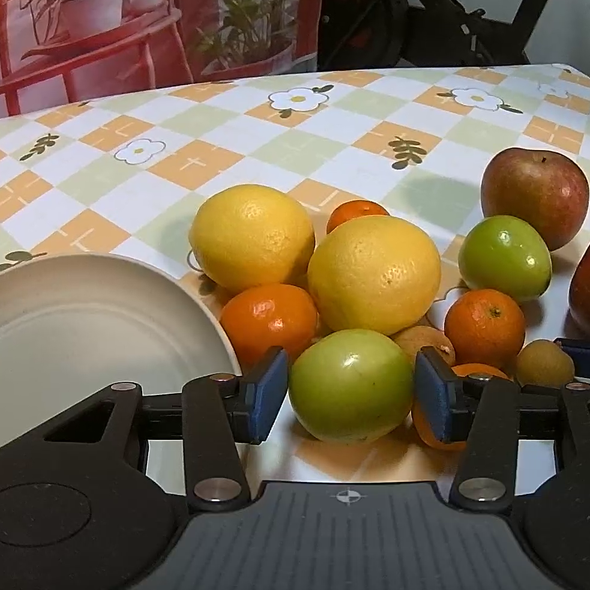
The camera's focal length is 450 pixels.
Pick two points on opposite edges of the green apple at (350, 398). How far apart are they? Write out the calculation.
True span ≈ 4.2 cm
Edges: (350, 329), (350, 443)
Span in pixels = 443 - 329 = 114 px
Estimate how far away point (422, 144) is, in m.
0.36
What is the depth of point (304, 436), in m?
0.18
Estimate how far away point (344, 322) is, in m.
0.19
